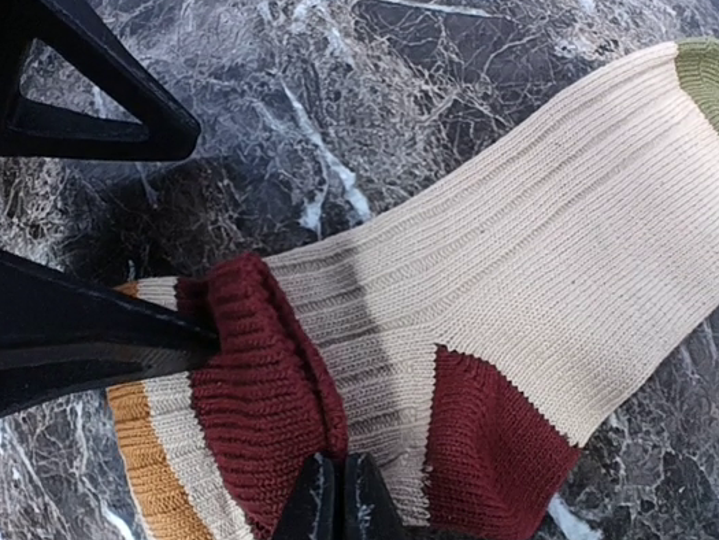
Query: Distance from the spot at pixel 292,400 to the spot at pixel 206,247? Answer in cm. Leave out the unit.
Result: 6
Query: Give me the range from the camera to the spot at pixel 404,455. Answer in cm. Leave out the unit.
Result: 10
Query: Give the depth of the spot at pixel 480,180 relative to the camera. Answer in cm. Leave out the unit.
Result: 13
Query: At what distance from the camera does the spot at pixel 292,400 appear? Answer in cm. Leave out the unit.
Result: 10
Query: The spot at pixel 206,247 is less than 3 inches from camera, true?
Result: No
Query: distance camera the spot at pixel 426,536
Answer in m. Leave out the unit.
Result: 0.11
